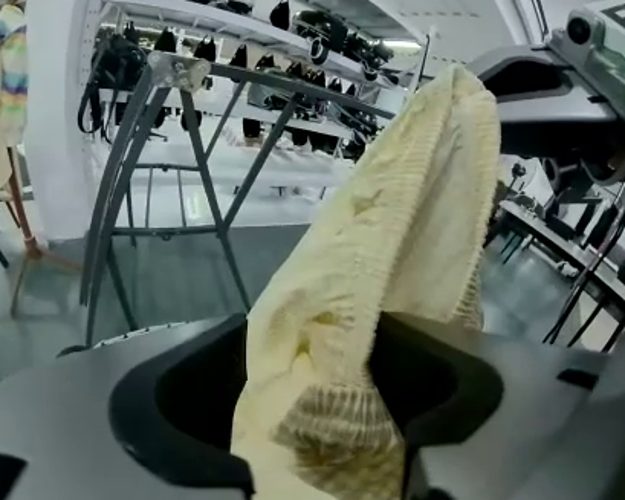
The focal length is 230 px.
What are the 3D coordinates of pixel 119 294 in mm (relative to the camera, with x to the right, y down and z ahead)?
(-505, 140, 514)

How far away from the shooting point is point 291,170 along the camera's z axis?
1.581 meters

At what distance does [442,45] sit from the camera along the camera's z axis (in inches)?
108.41

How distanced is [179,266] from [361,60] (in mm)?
1609

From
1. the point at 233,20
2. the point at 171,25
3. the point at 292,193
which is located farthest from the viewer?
the point at 292,193

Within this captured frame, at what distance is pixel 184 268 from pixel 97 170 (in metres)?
0.700

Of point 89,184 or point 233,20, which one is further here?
point 89,184

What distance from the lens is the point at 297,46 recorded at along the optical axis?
88.2 centimetres

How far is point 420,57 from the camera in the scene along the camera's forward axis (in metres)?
1.239

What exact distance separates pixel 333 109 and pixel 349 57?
0.426m

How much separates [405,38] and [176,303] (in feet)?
7.416

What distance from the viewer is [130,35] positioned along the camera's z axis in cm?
78.3

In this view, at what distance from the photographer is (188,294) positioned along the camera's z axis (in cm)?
97.5

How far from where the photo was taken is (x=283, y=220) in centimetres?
189.7

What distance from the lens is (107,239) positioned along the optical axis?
389mm

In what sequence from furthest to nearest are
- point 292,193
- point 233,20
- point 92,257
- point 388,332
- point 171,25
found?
point 292,193 > point 171,25 > point 233,20 > point 92,257 > point 388,332

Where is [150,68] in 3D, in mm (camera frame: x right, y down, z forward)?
(-243, -257, 227)

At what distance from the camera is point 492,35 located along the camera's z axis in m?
1.785

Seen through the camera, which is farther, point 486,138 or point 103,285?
point 103,285

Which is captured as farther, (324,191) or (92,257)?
(324,191)

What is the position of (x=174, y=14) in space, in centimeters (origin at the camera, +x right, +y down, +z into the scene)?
(-76.3, -124.0, 72.3)

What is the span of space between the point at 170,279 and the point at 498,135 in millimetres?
1192

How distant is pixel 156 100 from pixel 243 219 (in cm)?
147.9
